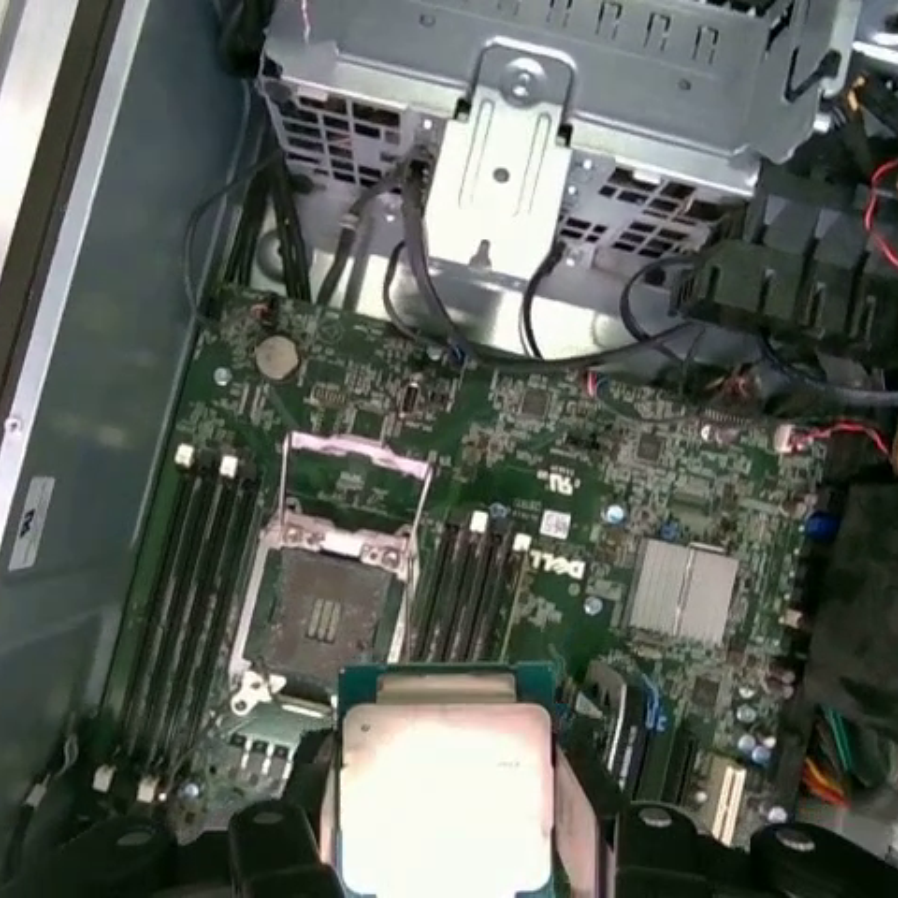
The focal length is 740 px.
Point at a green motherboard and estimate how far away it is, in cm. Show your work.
Position in the image: (599, 528)
Opposite edges: (143, 542), (790, 677)
Size in pixels = √((790 − 143)² + (677 − 542)²) = 661 px
Physical size ≈ 30.7 cm
Depth = focal length × physical size ÷ size in pixels = 740 × 30.7 ÷ 661 = 34.4 cm
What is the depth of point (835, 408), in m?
0.33
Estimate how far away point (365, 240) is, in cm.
36.9
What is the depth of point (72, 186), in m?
0.20
